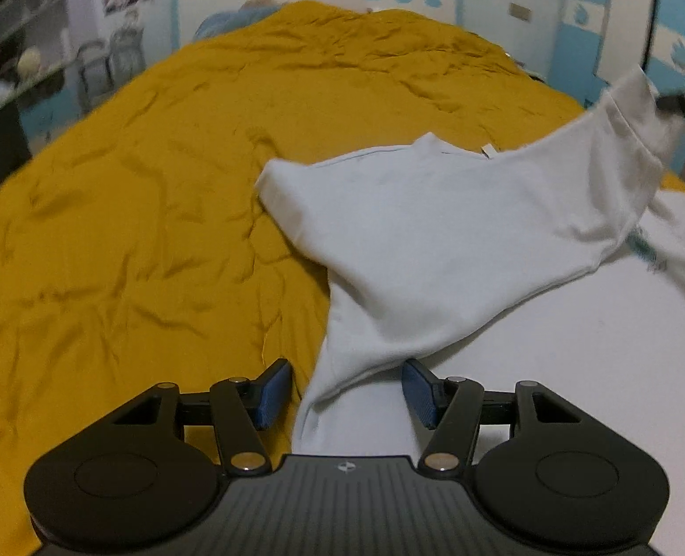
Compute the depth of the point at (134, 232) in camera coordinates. 227 mm
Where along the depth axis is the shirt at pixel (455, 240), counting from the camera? 207 mm
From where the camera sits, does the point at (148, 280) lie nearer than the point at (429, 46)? yes
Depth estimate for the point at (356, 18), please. 975 mm
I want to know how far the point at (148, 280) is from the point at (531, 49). 2275 mm
